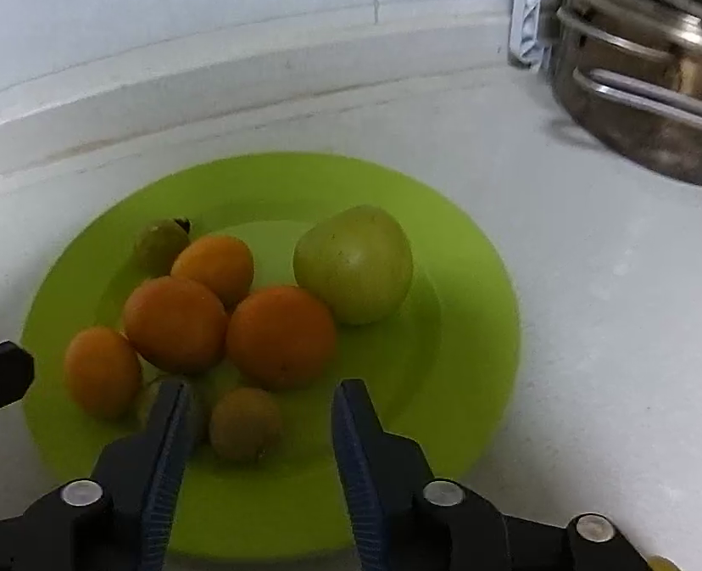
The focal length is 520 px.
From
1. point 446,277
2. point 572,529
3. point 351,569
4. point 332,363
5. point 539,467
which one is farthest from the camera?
point 446,277

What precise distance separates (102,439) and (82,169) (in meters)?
0.23

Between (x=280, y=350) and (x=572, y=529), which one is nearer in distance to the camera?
(x=572, y=529)

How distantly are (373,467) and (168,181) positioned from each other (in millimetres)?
236

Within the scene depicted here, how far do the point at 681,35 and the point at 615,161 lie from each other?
0.11 metres

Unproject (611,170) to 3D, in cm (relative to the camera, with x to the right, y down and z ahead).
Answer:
(18.2, -7.5, 32.2)

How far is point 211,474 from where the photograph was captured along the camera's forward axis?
0.18m

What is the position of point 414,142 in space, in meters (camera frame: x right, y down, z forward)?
(0.044, -0.095, 0.340)

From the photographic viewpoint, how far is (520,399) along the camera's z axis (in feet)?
0.69

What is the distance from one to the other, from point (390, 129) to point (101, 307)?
8.90 inches

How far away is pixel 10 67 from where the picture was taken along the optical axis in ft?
0.94

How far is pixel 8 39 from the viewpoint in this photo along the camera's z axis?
0.895 ft

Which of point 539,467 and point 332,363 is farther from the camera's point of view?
point 332,363

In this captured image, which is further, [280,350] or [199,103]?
[199,103]

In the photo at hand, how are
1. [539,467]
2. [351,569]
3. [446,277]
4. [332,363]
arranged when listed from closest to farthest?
[351,569] < [539,467] < [332,363] < [446,277]

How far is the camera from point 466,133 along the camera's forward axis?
34.8 cm

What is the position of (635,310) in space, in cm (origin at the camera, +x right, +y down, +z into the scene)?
(14.8, 1.4, 24.2)

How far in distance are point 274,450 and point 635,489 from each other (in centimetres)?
14.7

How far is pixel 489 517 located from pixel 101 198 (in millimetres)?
305

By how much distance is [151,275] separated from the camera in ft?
0.80

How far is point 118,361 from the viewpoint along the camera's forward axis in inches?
7.05

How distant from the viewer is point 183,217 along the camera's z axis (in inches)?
10.60

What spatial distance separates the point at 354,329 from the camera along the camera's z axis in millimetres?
227
